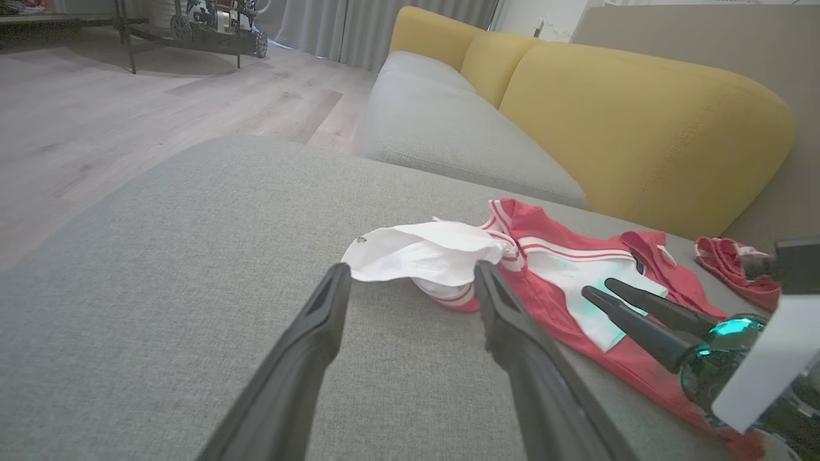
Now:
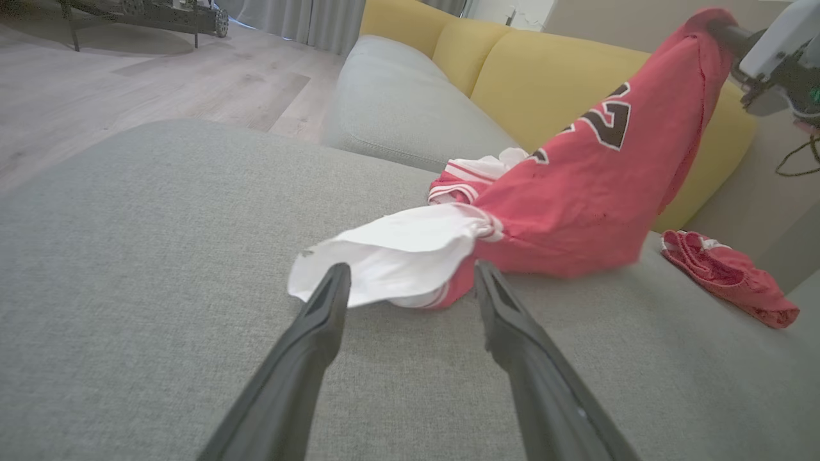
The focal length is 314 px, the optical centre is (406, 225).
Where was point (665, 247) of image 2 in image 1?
[699, 254]
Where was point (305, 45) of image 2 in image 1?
[338, 63]
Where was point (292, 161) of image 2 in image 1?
[339, 172]
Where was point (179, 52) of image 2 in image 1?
[223, 73]
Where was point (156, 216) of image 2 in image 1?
[231, 218]
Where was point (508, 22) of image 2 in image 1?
[537, 33]
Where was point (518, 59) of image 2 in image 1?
[547, 70]
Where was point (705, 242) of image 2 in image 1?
[740, 249]
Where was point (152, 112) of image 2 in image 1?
[202, 128]
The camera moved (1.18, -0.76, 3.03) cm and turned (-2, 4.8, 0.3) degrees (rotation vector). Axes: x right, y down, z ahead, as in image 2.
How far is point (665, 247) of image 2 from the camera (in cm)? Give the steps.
In image 1: (699, 254)
Lens distortion: too large to triangulate
Depth ~ 46.2 cm
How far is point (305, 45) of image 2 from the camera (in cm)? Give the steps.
In image 1: (338, 63)
Lens distortion: small
With the camera's turn undone = (338, 63) rotated by (2, -4.8, -0.3) degrees = (307, 45)
Shift in x = 307 - 305 = 2 px, too small to triangulate
Depth ~ 278.4 cm
